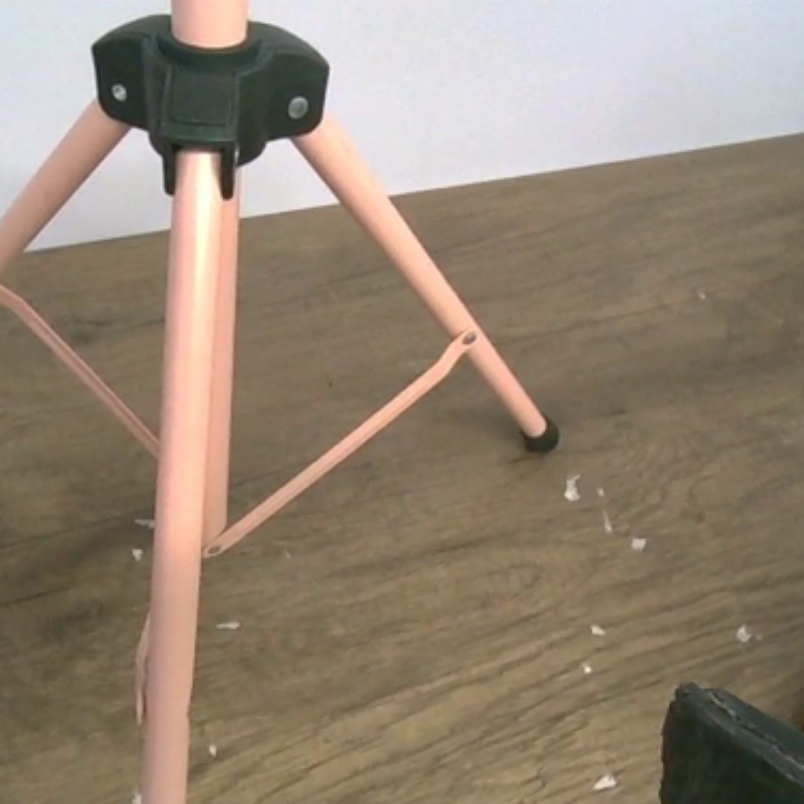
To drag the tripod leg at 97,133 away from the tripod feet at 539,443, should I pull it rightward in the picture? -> No
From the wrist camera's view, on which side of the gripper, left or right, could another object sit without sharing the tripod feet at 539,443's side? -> Left
